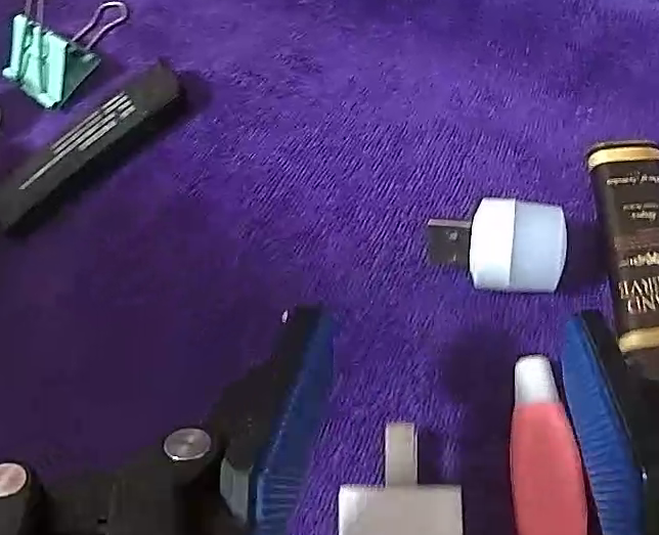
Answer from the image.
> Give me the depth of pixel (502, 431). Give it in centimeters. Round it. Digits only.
15
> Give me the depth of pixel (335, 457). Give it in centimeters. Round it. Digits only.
15
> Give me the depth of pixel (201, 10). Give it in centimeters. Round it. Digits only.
22
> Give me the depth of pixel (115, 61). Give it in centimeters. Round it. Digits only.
22
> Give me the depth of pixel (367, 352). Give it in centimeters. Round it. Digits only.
16
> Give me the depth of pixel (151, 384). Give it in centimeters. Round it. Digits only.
17
